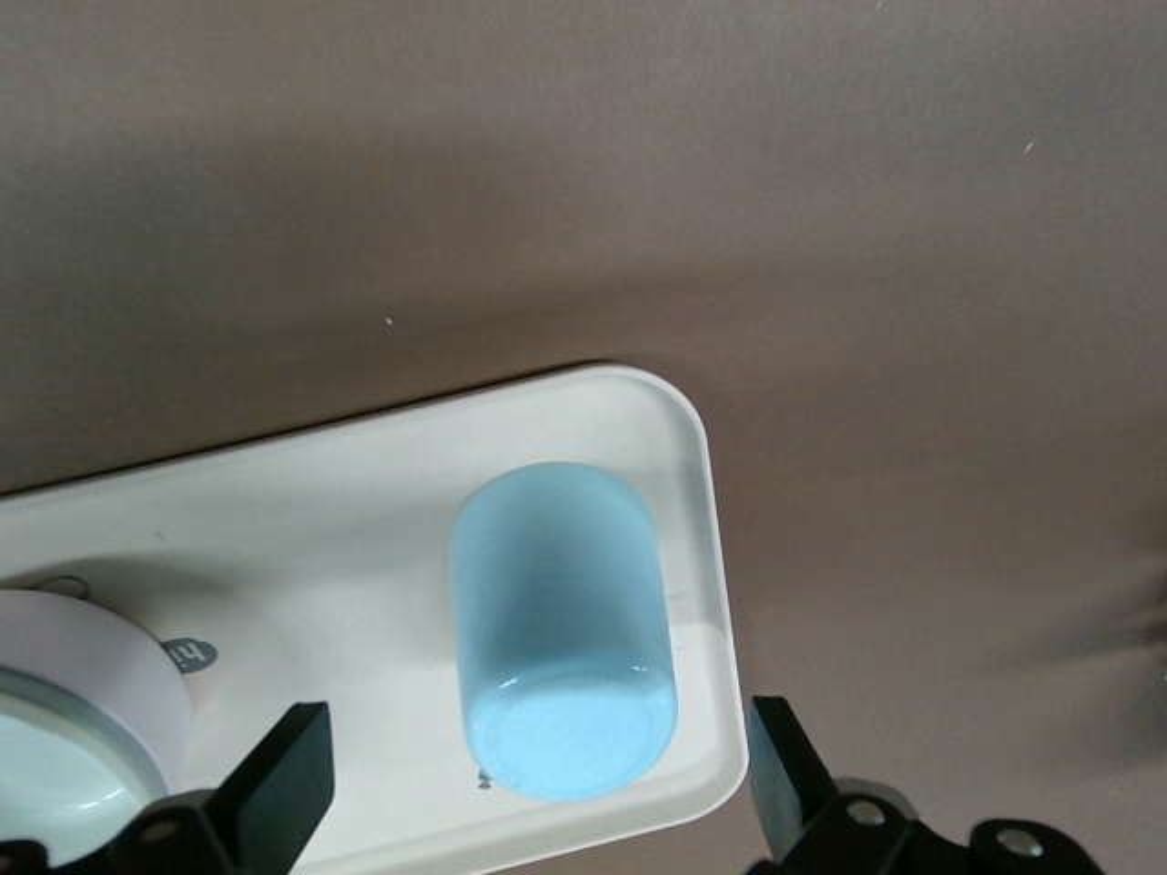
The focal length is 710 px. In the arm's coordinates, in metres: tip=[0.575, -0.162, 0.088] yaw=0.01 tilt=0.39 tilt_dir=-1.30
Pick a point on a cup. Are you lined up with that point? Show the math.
Cup: pixel (557, 629)
Going straight down, the gripper lands at: (543, 701)
Gap right in the image ~ 0.005 m
Gap up in the image ~ 0.008 m
Image right, in the arm's axes = (cos(yaw), sin(yaw)) = (cos(0.01), sin(0.01)) = (1.000, 0.010)
Image up, in the arm's axes = (-sin(yaw), cos(yaw)) = (-0.010, 1.000)
Move = gap right * image right + gap up * image up = 0.005 * (1.000, 0.010) + 0.008 * (-0.010, 1.000) = (0.005, 0.008) m
Target = tip + move = (0.575, -0.162) + (0.005, 0.008) = (0.580, -0.154) m
Length of the move = sqrt(0.005**2 + 0.008**2) = 0.009 m
Lined up (within 0.02 m)? 0.009 < 0.02, so yes
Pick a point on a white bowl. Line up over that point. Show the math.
White bowl: pixel (55, 731)
Going straight down, the gripper lands at: (543, 701)
Gap right in the image ~ -0.133 m
Gap up in the image ~ -0.024 m
Image right, in the arm's axes = (cos(yaw), sin(yaw)) = (cos(0.01), sin(0.01)) = (1.000, 0.010)
Image up, in the arm's axes = (-sin(yaw), cos(yaw)) = (-0.010, 1.000)
Move = gap right * image right + gap up * image up = -0.133 * (1.000, 0.010) + (-0.024) * (-0.010, 1.000) = (-0.133, -0.025) m
Target = tip + move = (0.575, -0.162) + (-0.133, -0.025) = (0.442, -0.187) m
Length of the move = sqrt((-0.133)**2 + (-0.025)**2) = 0.135 m
Lined up before the move (within 0.02 m)? 0.135 >= 0.02, so no
